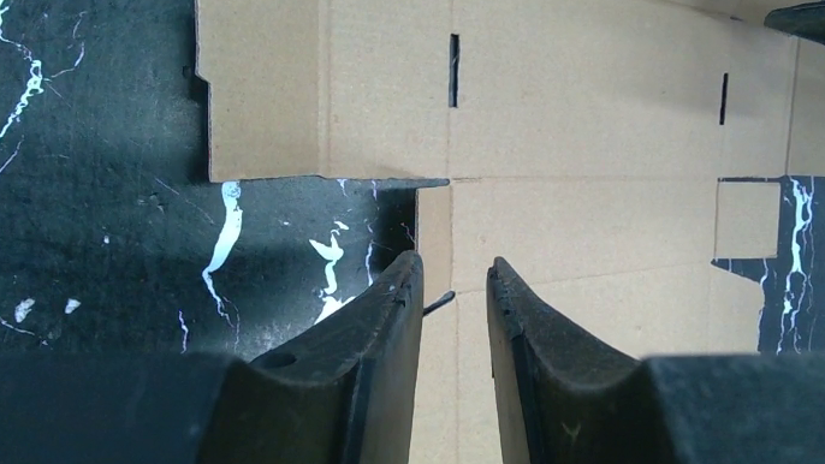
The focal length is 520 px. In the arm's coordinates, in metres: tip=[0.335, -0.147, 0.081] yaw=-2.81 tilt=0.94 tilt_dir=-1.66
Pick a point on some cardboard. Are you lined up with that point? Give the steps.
Cardboard: at (546, 69)
Spot straight below the gripper: (373, 240)
Offset right in the image ≈ 0.082 m
Offset up in the image ≈ 0.074 m
Image right, in the arm's axes = (cos(yaw), sin(yaw)) = (cos(-2.81), sin(-2.81)) = (-0.946, -0.326)
Image up, in the arm's axes = (-sin(yaw), cos(yaw)) = (0.326, -0.946)
Move = offset right × image right + offset up × image up = 0.082 × (-0.946, -0.326) + 0.074 × (0.326, -0.946) = (-0.053, -0.097) m
New position = tip + move = (0.335, -0.147) + (-0.053, -0.097) = (0.282, -0.244) m
Distance to move = √((-0.053)² + (-0.097)²) = 0.111 m
Lined up (within 0.02 m)? 0.111 ≥ 0.02, so no
